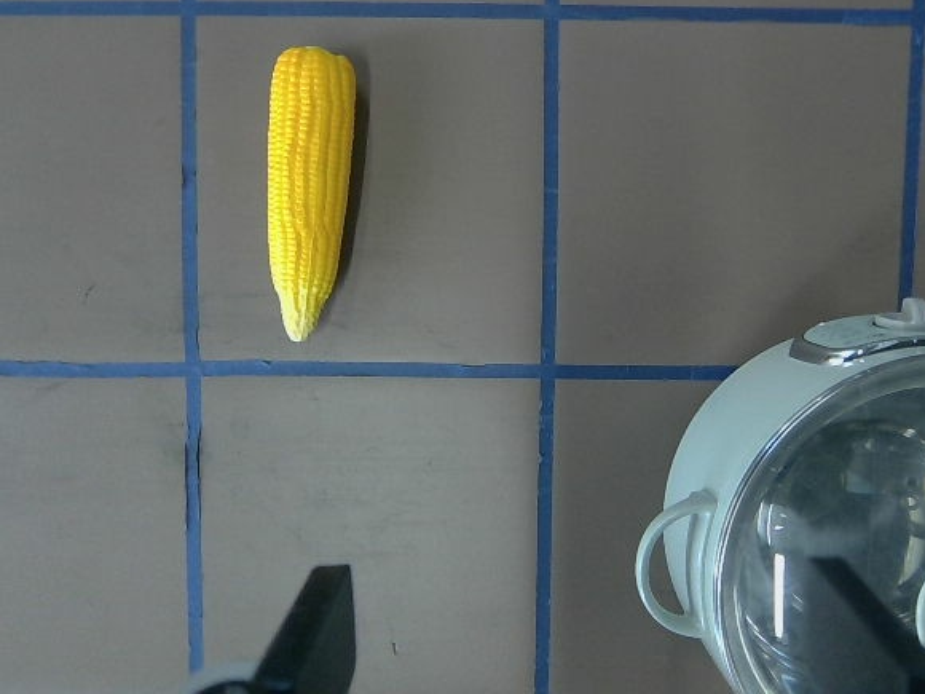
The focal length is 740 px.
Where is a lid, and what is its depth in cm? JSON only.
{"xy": [895, 471], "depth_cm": 45.2}
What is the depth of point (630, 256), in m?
0.497
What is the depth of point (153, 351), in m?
0.500
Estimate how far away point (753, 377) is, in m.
0.431
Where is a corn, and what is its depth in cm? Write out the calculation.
Position in the image: (313, 80)
Endpoints: (299, 340), (315, 47)
Size in the image = sqrt((315 - 299)^2 + (340 - 47)^2) = 293 px
Real size ≈ 18.3 cm
Distance from the camera = focal length * real size / size in the image = 740 * 18.3 / 293 = 46.2 cm
